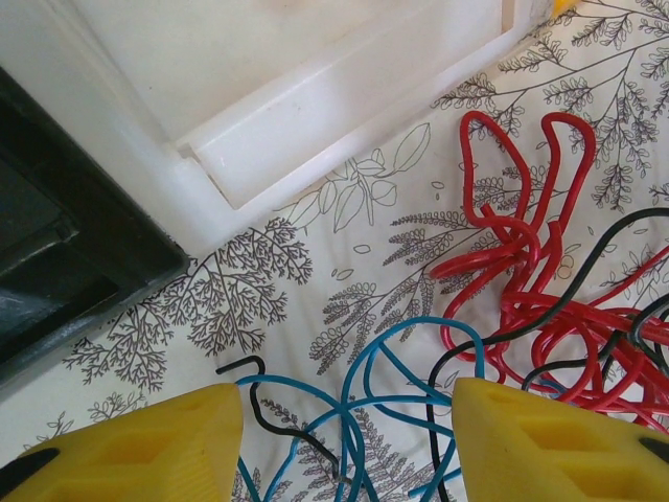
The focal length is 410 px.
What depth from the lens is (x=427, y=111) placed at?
0.466 ft

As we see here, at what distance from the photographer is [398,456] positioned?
5.22 inches

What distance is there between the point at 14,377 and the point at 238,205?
2.62 inches

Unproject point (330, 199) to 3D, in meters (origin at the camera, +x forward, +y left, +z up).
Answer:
(0.136, 0.002, 0.017)

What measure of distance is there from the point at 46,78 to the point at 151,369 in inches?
3.54

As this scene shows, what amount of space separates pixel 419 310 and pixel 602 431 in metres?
0.073

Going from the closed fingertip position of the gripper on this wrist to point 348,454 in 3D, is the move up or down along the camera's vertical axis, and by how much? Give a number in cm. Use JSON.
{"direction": "down", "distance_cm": 3.1}

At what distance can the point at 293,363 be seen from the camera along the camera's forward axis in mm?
131

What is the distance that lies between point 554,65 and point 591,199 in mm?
51

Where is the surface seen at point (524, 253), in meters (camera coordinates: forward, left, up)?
(0.134, -0.061, -0.001)

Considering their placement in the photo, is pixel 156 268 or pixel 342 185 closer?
pixel 156 268

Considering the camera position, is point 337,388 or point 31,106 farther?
point 337,388

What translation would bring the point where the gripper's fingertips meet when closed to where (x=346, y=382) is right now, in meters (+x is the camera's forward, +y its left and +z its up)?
(0.037, -0.001, -0.008)

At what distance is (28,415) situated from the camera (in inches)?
4.75

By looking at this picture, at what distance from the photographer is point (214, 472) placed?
0.244 feet

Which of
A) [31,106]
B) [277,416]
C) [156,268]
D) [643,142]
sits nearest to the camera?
[31,106]

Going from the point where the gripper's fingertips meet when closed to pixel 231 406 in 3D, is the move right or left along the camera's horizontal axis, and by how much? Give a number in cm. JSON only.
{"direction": "left", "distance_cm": 2.4}

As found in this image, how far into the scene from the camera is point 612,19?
15.3cm

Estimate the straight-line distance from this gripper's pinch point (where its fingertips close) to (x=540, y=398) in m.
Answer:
0.041

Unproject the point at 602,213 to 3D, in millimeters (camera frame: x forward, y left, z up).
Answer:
(147, -96, 14)

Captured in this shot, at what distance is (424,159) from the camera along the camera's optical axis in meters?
0.141

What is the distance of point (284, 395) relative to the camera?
130mm

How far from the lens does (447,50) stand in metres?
0.106

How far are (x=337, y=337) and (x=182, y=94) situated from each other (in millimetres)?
93

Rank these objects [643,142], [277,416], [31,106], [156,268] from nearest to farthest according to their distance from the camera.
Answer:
[31,106], [156,268], [277,416], [643,142]

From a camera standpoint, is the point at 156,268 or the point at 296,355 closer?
the point at 156,268

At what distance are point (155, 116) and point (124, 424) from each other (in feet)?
0.308
